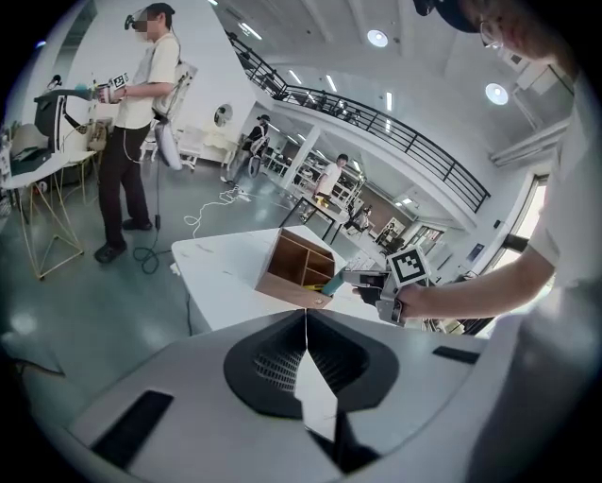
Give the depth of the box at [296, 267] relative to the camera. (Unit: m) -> 0.43
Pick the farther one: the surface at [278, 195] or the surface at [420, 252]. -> surface at [278, 195]
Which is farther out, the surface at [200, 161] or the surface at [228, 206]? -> surface at [200, 161]
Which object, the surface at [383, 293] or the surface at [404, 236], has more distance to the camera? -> surface at [404, 236]
